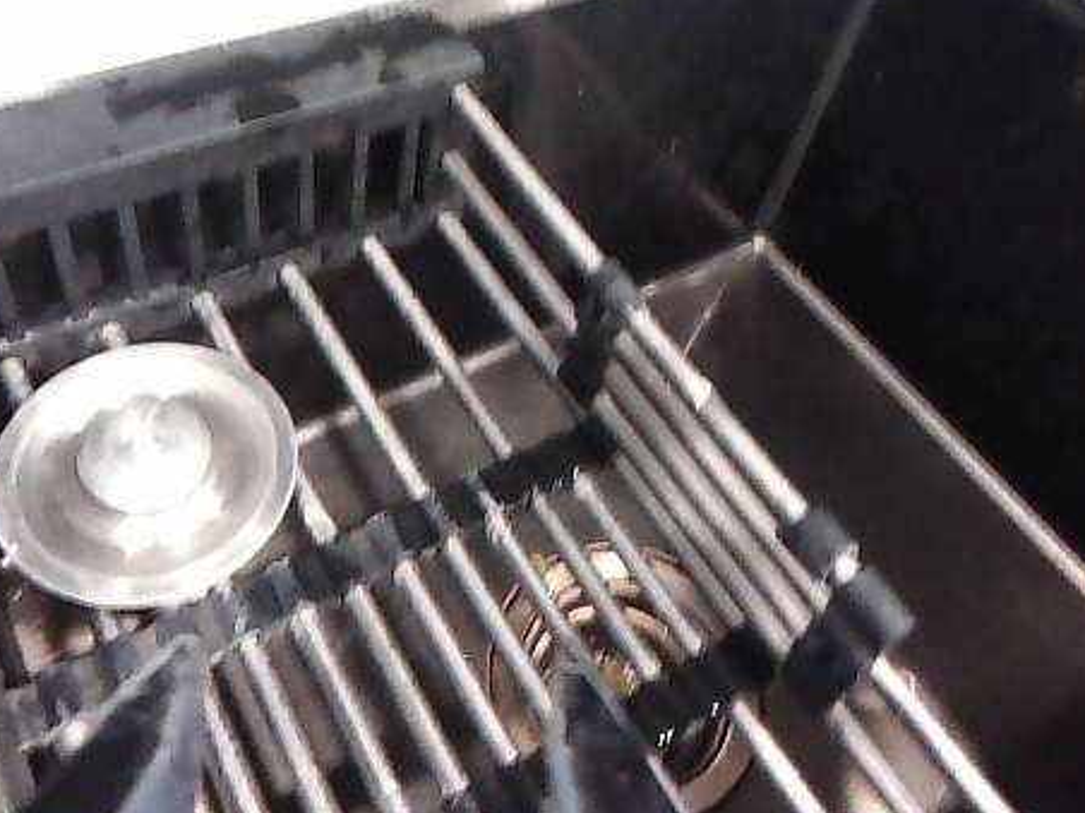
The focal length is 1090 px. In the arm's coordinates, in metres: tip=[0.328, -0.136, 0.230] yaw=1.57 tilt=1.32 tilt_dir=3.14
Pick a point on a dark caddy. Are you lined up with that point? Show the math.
Dark caddy: pixel (178, 183)
Spot straight below the gripper: below the picture
Offset right in the picture ≈ -0.082 m
Offset up in the picture ≈ 0.212 m
Picture right, in the arm's axes = (cos(yaw), sin(yaw)) = (cos(1.57), sin(1.57)) = (0.001, 1.000)
Picture up, in the arm's axes = (-sin(yaw), cos(yaw)) = (-1.000, 0.001)
Move = offset right × picture right + offset up × picture up = -0.082 × (0.001, 1.000) + 0.212 × (-1.000, 0.001) = (-0.212, -0.082) m
New position = tip + move = (0.328, -0.136) + (-0.212, -0.082) = (0.116, -0.218) m
Distance to move = √((-0.212)² + (-0.082)²) = 0.227 m
Lined up (within 0.02 m)? 0.227 ≥ 0.02, so no
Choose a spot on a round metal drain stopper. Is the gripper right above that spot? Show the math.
Round metal drain stopper: pixel (140, 468)
Spot straight below the gripper: below the picture
Offset right in the picture ≈ -0.082 m
Offset up in the picture ≈ 0.138 m
Picture right, in the arm's axes = (cos(yaw), sin(yaw)) = (cos(1.57), sin(1.57)) = (0.001, 1.000)
Picture up, in the arm's axes = (-sin(yaw), cos(yaw)) = (-1.000, 0.001)
Move = offset right × picture right + offset up × picture up = -0.082 × (0.001, 1.000) + 0.138 × (-1.000, 0.001) = (-0.138, -0.082) m
New position = tip + move = (0.328, -0.136) + (-0.138, -0.082) = (0.190, -0.218) m
Distance to move = √((-0.138)² + (-0.082)²) = 0.161 m
Lined up (within 0.02 m)? 0.161 ≥ 0.02, so no
